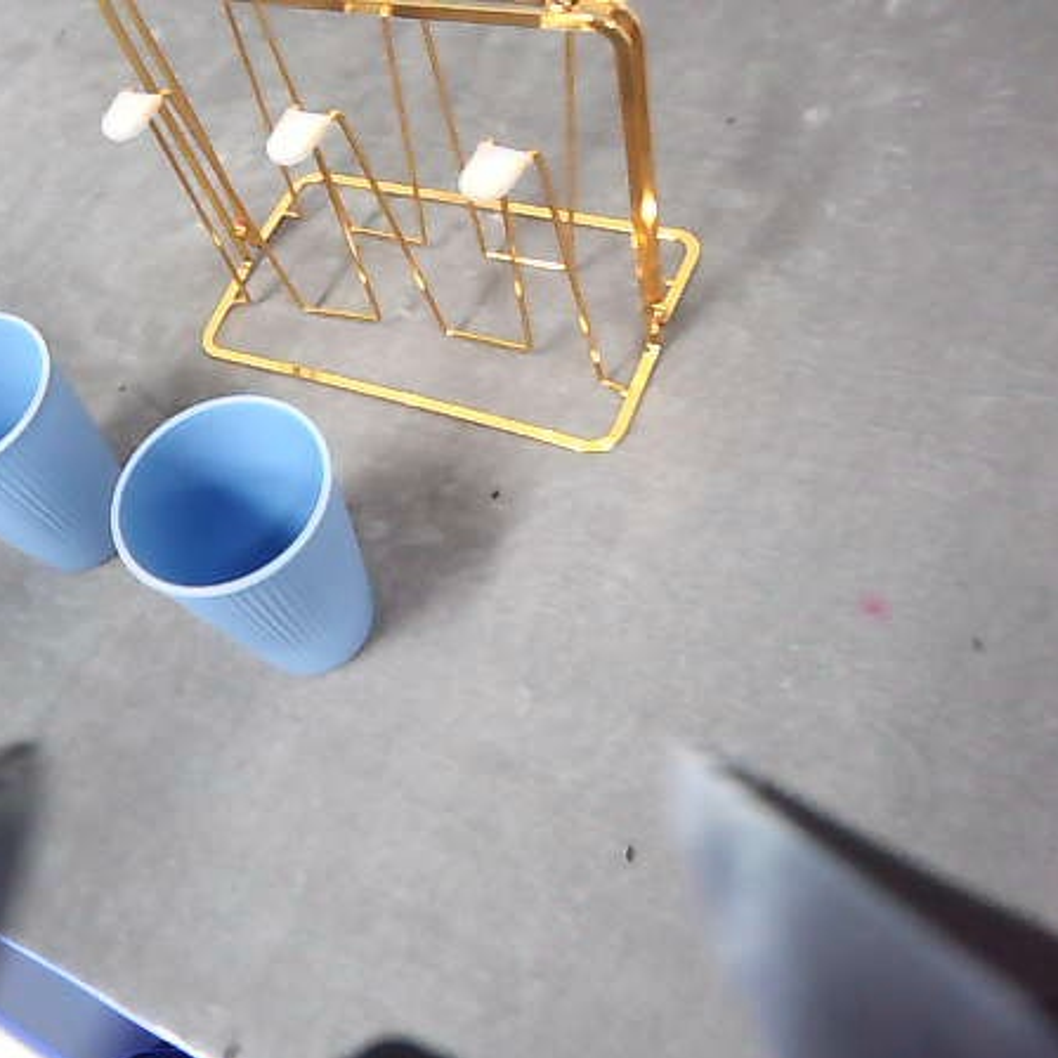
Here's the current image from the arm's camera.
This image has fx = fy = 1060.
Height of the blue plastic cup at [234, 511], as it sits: 10.2 cm
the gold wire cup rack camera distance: 53.9 cm
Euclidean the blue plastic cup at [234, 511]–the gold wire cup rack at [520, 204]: 22.9 cm
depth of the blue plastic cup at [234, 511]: 44.1 cm
